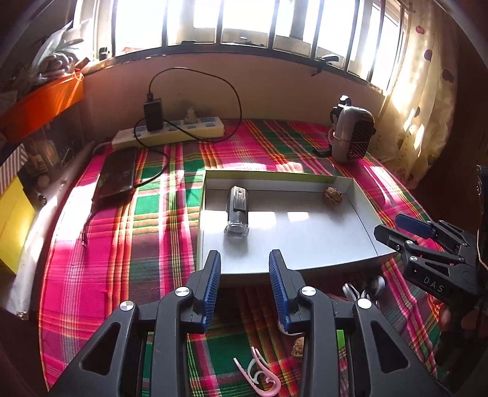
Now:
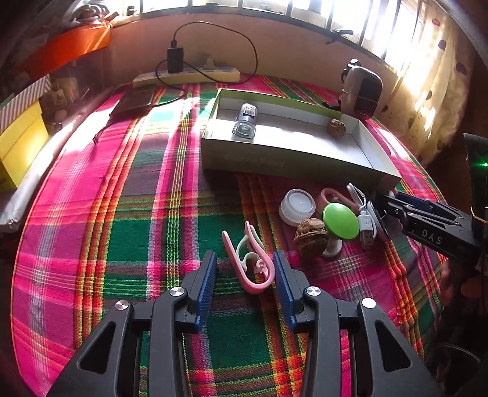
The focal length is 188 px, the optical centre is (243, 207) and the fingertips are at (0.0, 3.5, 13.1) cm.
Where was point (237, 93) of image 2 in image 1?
[223, 173]
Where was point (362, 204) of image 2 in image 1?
[356, 297]
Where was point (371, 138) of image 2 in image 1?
[366, 201]
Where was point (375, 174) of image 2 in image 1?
[369, 261]
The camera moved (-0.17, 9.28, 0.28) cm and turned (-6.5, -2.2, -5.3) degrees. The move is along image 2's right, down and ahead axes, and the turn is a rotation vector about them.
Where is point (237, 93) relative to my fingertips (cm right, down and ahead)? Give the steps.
In image 1: (223, 173)
Lens distortion: too large to triangulate
Estimated depth ≈ 24.3 cm
Right of the camera ≈ -1.0 cm
Down from the camera ≈ -16.9 cm
Offset = (right, down, depth) − fingertips = (-1.0, -16.9, 24.3) − (0.0, 3.5, 13.1) = (-1.0, -20.4, 11.2) cm
If I closed now, would that point be between the fingertips? no
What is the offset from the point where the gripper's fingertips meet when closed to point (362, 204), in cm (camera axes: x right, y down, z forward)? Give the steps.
In image 1: (356, 297)
Lens distortion: too large to triangulate
Estimated depth ≈ 15.0 cm
Right of the camera ≈ 11.0 cm
Down from the camera ≈ -0.3 cm
Offset = (right, down, depth) − fingertips = (11.0, -0.3, 15.0) − (0.0, 3.5, 13.1) = (11.0, -3.8, 1.9) cm
If I closed now, would that point be between the fingertips? no
